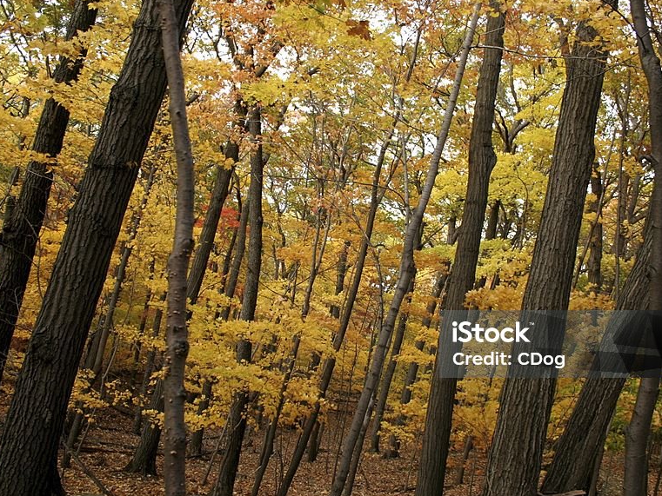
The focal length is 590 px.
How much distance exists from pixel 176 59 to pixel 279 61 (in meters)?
7.61

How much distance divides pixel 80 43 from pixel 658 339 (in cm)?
610

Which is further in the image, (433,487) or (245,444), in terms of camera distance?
(245,444)

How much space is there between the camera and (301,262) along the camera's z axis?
39.2 feet

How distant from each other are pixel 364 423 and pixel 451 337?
76.4 inches

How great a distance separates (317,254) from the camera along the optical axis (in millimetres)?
11040

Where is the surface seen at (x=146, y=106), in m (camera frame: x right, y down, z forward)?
(-1.19, -0.92, 3.90)

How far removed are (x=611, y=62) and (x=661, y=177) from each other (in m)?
2.16

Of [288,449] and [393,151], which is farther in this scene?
[288,449]

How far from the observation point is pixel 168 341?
2.06m

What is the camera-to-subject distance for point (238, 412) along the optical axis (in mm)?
9957

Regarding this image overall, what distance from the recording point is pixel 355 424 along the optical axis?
5225 mm

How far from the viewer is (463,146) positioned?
914cm

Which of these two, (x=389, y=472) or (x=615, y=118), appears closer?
(x=615, y=118)

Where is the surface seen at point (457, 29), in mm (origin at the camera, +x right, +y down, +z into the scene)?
(1799, -3124, 8403)

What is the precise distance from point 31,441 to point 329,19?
19.4 ft

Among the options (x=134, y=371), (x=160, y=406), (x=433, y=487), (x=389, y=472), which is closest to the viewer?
(x=433, y=487)

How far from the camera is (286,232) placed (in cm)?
2017

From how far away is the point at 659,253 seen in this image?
121 inches

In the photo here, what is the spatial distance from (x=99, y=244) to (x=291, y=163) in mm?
7022

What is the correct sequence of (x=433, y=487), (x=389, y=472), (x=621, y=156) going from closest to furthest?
1. (x=433, y=487)
2. (x=621, y=156)
3. (x=389, y=472)

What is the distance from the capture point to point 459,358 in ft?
25.1

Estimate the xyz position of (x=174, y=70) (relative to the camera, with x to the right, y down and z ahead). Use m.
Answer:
(-0.56, -0.64, 2.17)
